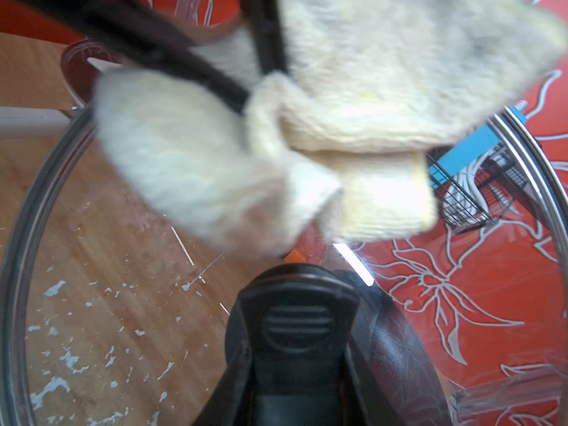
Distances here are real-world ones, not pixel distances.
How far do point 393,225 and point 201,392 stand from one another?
323 mm

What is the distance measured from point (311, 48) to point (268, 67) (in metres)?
0.016

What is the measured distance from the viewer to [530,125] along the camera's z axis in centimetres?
38.1

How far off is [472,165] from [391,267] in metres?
0.303

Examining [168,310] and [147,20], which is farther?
[168,310]

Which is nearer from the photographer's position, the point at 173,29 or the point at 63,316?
the point at 173,29

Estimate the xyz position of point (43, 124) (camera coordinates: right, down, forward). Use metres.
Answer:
(-0.277, -0.097, 0.291)

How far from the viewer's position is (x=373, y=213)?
9.3cm

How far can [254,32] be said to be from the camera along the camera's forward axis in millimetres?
75

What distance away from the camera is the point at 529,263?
447 millimetres

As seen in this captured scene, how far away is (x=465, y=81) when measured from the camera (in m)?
0.077

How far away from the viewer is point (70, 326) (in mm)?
276

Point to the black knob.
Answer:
[293, 320]

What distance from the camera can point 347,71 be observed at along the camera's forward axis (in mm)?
82

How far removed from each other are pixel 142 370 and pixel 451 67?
37.0cm

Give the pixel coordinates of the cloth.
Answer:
(193, 162)

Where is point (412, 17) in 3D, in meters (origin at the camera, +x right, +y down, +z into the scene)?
(0.046, -0.064, 0.080)

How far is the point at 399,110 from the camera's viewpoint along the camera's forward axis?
0.082 metres

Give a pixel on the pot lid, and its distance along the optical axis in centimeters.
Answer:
(480, 332), 53.1 centimeters

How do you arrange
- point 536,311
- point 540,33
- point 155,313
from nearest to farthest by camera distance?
1. point 540,33
2. point 155,313
3. point 536,311
